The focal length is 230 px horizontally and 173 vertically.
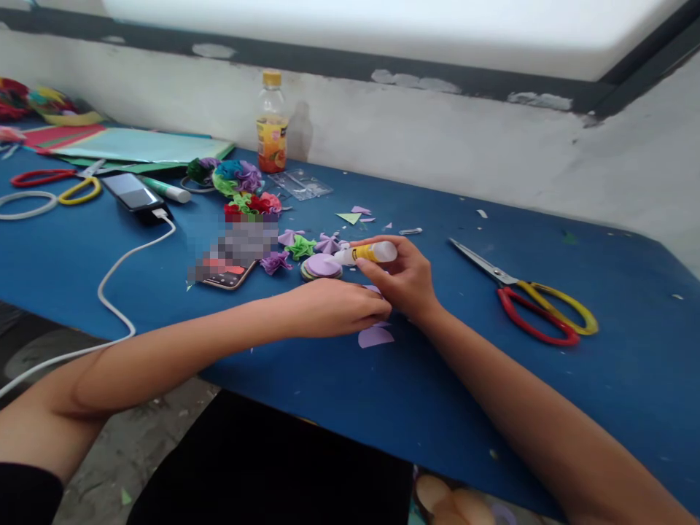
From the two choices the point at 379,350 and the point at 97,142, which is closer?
the point at 379,350

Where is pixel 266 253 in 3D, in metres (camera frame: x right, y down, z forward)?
(-0.159, -0.022, 0.416)

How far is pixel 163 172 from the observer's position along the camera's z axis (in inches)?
19.31

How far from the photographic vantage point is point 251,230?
404 millimetres

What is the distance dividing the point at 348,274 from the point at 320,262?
4.9 centimetres

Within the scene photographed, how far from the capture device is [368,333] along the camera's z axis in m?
0.296

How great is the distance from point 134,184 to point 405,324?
0.500 metres

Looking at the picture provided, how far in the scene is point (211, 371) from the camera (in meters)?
0.219

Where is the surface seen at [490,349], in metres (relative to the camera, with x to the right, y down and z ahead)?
(0.125, 0.107, 0.252)

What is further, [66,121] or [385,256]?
[66,121]

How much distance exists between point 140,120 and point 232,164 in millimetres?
522

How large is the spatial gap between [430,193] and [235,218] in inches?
17.02

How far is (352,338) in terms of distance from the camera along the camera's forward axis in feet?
0.942

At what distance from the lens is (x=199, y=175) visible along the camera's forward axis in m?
0.368

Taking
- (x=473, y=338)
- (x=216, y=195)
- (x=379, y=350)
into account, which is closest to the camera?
(x=473, y=338)

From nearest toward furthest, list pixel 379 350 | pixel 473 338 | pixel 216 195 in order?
pixel 473 338 < pixel 379 350 < pixel 216 195

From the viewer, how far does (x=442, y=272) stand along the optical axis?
397 millimetres

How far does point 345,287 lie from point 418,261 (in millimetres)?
86

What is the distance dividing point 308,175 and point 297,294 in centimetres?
42.5

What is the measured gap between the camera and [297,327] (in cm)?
19.8

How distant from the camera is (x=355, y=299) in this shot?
21.4 cm

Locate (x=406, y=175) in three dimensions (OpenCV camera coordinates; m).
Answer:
(0.131, -0.282, 0.611)
